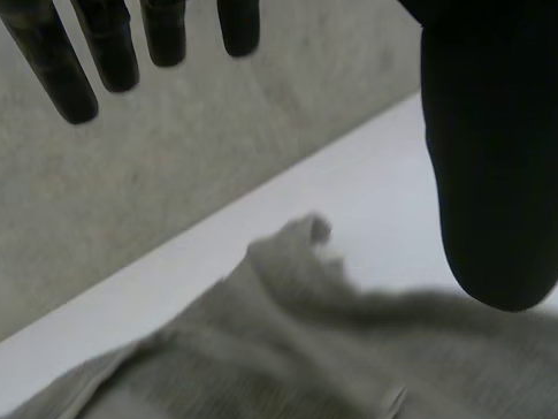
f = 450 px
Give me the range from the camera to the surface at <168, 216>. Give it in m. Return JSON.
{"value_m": 0.636}
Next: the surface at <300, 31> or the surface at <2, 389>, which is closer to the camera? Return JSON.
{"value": "surface at <2, 389>"}
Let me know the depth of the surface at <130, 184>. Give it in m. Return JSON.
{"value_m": 0.606}
